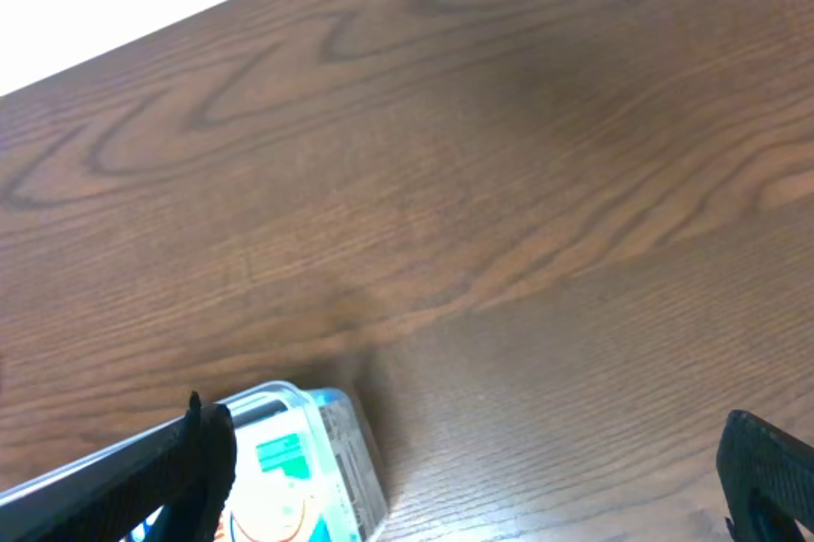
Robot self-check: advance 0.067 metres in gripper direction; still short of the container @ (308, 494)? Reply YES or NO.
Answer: YES
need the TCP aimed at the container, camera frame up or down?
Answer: Down
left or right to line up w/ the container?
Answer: Left
